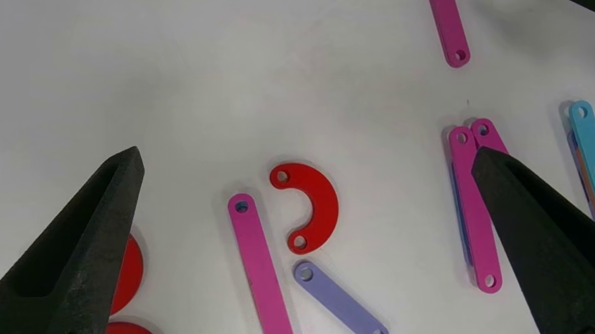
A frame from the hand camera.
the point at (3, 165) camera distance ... 29.3 cm
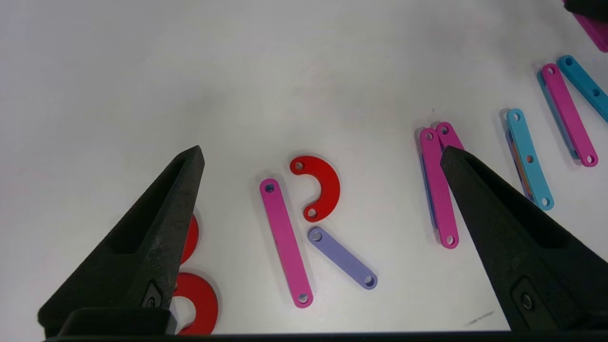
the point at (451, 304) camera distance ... 32.5 cm
